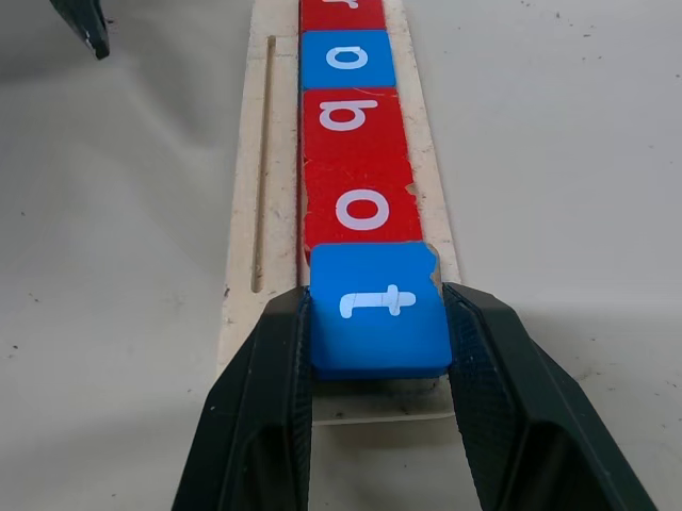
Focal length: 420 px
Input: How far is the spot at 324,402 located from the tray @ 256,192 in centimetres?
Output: 6.2 cm
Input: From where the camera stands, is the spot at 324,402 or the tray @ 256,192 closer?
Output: the spot at 324,402
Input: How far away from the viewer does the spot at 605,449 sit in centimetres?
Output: 5.5 cm
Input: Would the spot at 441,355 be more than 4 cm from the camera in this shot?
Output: yes
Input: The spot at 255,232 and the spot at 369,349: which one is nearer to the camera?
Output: the spot at 369,349
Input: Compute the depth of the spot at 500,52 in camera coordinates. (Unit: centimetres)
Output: 15.8 cm
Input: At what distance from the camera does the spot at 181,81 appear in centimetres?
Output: 15.4 cm
